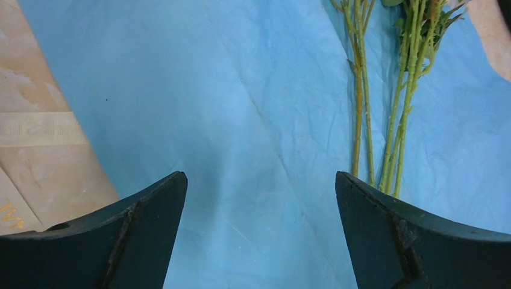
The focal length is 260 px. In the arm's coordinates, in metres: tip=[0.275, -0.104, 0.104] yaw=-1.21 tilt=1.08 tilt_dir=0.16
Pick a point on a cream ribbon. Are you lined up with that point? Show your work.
Cream ribbon: at (29, 129)
Where the gripper would land if it went straight down: (224, 182)
Gap right in the image ≈ -0.145 m
Gap up in the image ≈ 0.035 m
Image right, in the arm's axes = (cos(yaw), sin(yaw)) = (cos(-1.21), sin(-1.21)) = (0.353, -0.936)
Image up, in the arm's axes = (-sin(yaw), cos(yaw)) = (0.936, 0.353)
Move = gap right · image right + gap up · image up = -0.145 · (0.353, -0.936) + 0.035 · (0.936, 0.353) = (-0.018, 0.148) m
Target = tip + move = (0.275, -0.104) + (-0.018, 0.148) = (0.257, 0.044) m
Distance to move = √((-0.018)² + 0.148²) = 0.149 m
Lined up (within 0.02 m)? 0.149 ≥ 0.02, so no
